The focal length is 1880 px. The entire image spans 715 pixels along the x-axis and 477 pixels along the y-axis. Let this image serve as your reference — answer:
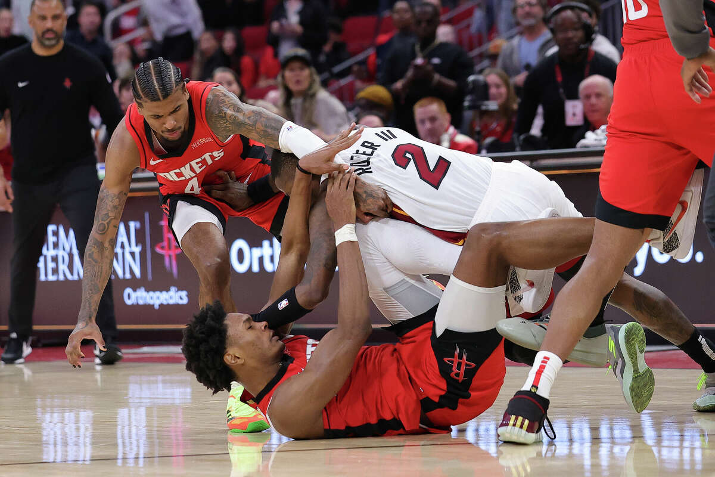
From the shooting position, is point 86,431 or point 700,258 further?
point 700,258

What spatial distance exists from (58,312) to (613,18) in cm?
702

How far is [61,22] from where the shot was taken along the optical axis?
13.5 m

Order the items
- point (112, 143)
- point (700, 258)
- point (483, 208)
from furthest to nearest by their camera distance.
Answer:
point (700, 258) → point (112, 143) → point (483, 208)

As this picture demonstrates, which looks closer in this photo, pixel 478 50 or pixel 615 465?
pixel 615 465

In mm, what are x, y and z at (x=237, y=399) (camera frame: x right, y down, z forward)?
(-471, 633, 7383)

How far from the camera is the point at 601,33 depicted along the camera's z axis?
19.5 meters

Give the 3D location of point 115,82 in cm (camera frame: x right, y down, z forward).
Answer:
(-247, -160, 1925)

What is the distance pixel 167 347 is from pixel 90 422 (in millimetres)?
7576

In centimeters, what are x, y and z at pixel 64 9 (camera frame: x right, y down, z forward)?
(-215, -167, 1377)

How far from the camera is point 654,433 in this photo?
20.5 feet

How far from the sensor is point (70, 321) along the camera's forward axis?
15758mm

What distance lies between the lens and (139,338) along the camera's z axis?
51.6 feet

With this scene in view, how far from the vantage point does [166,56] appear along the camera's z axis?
24.1 m

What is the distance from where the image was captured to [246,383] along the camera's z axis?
6.52 metres

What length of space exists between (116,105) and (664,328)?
6916 millimetres

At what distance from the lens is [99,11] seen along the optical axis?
23.2m

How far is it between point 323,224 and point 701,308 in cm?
490

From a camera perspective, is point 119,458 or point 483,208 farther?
point 483,208

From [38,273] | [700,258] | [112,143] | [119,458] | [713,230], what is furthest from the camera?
[38,273]

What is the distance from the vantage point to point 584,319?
5.98m

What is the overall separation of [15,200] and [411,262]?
24.6ft

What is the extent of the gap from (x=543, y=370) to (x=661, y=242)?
0.91 m
